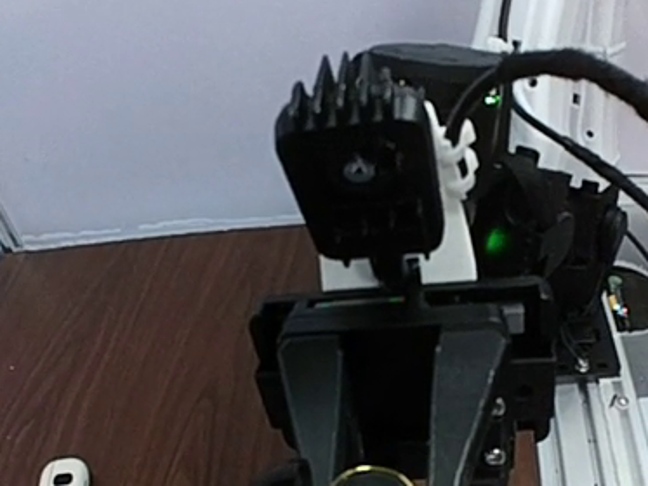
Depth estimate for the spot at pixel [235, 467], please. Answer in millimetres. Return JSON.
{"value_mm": 437}
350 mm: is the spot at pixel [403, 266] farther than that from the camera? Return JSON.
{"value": false}
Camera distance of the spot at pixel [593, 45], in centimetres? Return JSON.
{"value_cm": 34.0}
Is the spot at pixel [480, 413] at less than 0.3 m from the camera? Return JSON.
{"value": true}
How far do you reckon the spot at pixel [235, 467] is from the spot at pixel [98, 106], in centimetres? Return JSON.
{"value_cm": 48.9}
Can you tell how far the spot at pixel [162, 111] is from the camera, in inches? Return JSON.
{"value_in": 27.2}
